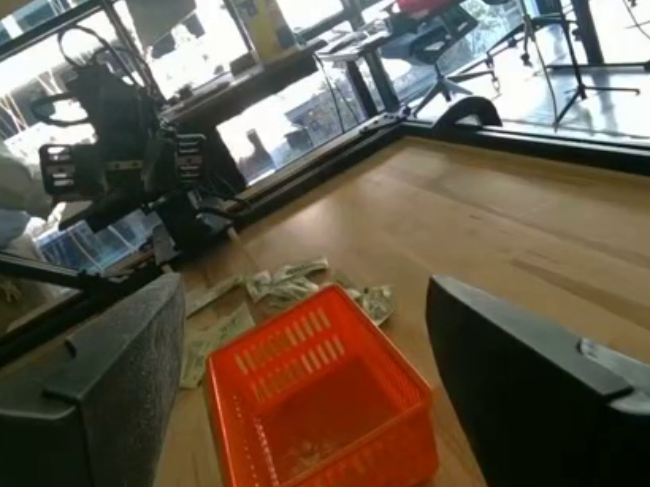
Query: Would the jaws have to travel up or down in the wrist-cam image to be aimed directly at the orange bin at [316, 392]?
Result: Down, toward the orange bin.
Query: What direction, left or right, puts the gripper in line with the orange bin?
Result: Right, judging by the image.
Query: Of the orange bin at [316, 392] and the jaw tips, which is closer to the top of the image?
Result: The jaw tips are closer to the top edge than the orange bin at [316, 392].
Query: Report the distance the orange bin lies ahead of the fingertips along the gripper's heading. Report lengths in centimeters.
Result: 20.3 cm forward.
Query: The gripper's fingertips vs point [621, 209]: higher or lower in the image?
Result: The gripper's fingertips are lower in the image.
